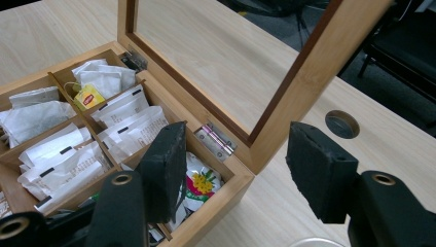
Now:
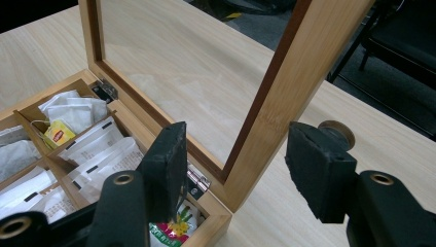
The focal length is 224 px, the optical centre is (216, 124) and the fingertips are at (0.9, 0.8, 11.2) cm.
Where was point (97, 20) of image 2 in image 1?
out of view
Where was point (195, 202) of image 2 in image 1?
[220, 165]
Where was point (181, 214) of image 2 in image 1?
[206, 175]
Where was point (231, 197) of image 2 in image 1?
[256, 158]
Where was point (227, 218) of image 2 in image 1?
[251, 179]
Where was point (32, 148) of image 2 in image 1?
[64, 109]
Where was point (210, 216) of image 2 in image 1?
[235, 176]
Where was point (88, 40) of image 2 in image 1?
[123, 11]
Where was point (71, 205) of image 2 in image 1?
[101, 162]
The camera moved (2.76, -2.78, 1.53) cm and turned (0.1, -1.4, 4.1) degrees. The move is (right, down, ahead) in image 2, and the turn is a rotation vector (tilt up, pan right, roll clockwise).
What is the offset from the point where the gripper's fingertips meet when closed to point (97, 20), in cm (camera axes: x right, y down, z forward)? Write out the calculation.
Same point in image 1: out of view, so can't triangulate
Estimated depth ≈ 21.2 cm
Right of the camera ≈ -11.5 cm
Down from the camera ≈ -10.0 cm
Offset = (right, down, depth) - fingertips = (-11.5, -10.0, 21.2) - (0.9, 0.8, 11.2) = (-12.4, -10.8, 10.0) cm
Between the fingers? no
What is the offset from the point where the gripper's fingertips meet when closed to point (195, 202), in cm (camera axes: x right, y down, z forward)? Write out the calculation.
Same point in image 1: (220, 165)
Lens distortion: small
With the camera's turn undone = (220, 165) rotated by (-0.1, 1.4, -4.1) degrees = (228, 165)
Shift in y = 165 - 202 = -37 px
Pixels from centre = 165 - 124 = 41 px
Depth = (focal length * move down - pixels from centre * move ahead) / shift = (224 * (-2.78) - 41 * 1.53) / (-37) = (-622.72 - 62.73) / (-37) = -685.45 / (-37) = 18.5 cm
Right of the camera = (x - centre x) * depth / focal length = (195 - 216) * 18.5 / 224 = -1.7 cm
Down from the camera = (y - centre y) * depth / focal length = (202 - 124) * 18.5 / 224 = 6.4 cm
Offset = (right, down, depth) - fingertips = (-1.7, 6.4, 18.5) - (0.9, 0.8, 11.2) = (-2.6, 5.6, 7.3) cm
Between the fingers? no
